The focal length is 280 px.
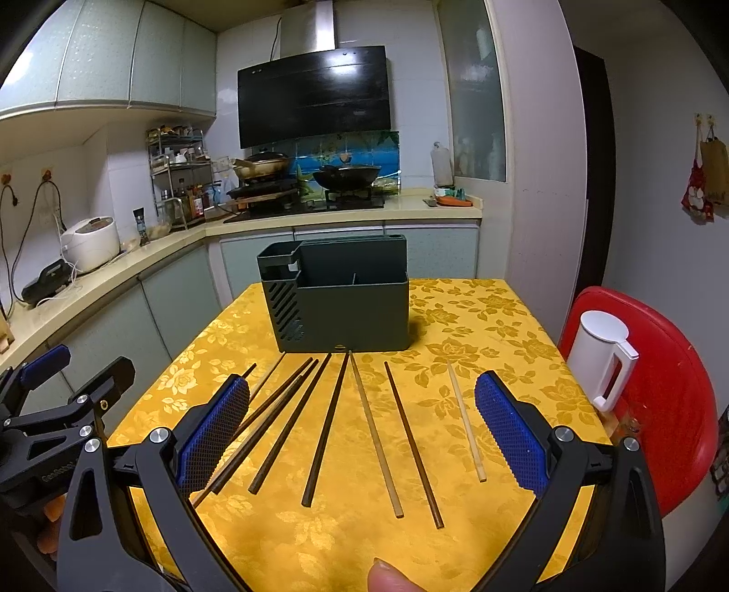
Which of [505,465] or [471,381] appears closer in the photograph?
[505,465]

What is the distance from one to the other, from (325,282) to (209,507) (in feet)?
1.130

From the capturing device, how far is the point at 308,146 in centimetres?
142.0

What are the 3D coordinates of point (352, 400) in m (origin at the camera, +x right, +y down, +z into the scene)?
(-0.012, 0.127, 0.338)

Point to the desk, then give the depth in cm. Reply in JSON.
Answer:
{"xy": [479, 314], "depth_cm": 49.8}

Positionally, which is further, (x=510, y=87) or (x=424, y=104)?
(x=424, y=104)

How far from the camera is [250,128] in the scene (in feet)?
4.131

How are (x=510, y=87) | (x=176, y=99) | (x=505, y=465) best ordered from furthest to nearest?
(x=176, y=99) → (x=510, y=87) → (x=505, y=465)

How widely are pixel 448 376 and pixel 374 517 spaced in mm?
216

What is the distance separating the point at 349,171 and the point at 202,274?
79.0 centimetres

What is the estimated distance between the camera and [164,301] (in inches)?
33.95

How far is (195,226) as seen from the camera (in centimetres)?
123.2

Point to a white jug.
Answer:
(602, 360)

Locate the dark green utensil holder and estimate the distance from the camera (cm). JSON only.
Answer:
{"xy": [346, 305], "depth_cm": 39.1}

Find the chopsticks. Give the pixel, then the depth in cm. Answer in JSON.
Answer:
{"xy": [326, 424], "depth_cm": 30.2}

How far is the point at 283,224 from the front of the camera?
3.542 ft

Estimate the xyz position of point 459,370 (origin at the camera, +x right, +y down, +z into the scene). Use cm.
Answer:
(13.8, 10.0, 37.0)

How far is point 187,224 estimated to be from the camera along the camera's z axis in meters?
1.184

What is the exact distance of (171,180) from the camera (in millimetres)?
1144

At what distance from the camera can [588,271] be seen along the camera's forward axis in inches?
33.33

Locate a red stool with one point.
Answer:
(670,410)

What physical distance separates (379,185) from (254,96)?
903 mm
